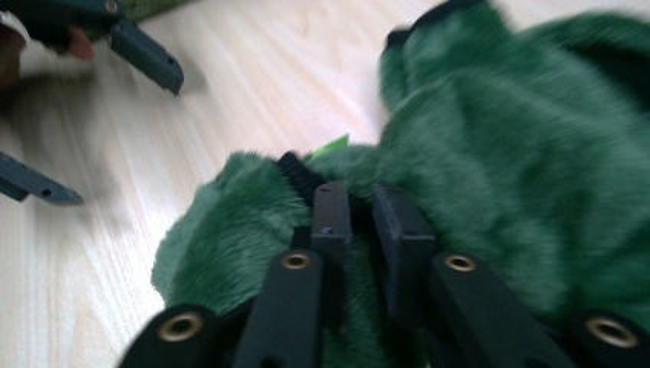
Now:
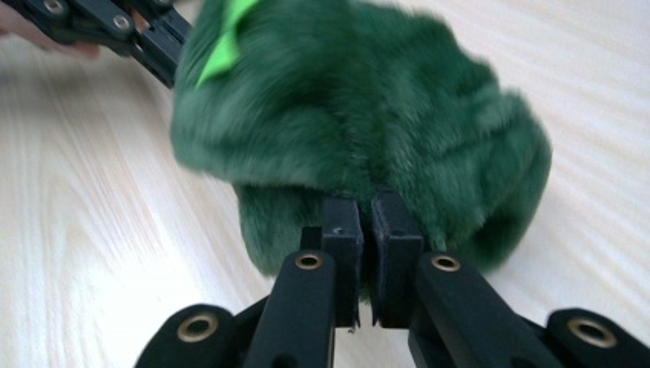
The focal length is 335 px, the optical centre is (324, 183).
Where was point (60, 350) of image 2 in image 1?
out of view
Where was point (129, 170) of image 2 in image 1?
[148, 227]
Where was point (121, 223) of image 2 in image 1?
[138, 301]
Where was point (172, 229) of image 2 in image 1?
hidden
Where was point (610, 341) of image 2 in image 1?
on the gripper
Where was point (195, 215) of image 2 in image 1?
hidden
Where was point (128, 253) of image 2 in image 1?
hidden
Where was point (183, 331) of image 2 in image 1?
on the gripper
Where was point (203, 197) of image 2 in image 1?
hidden
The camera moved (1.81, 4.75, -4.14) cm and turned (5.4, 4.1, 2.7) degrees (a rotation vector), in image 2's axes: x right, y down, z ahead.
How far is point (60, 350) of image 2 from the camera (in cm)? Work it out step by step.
Match in image 1: out of view, so can't triangulate
Depth ~ 14.0 cm
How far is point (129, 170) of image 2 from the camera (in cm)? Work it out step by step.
Match in image 1: (148, 227)
Lens distortion: small
Without the rotation = (148, 227) rotated by (-5.4, -4.1, -2.7) degrees = (116, 272)
Disparity in y = 272 - 170 = 102 px
Pixels from centre = 272 - 183 = 89 px
Depth = (focal length * move down - pixels from centre * move ahead) / disparity = (335 * 4.75 - 89 * (-4.14)) / 102 = (1591.25 - (-368.46)) / 102 = 1959.71 / 102 = 19.2 cm
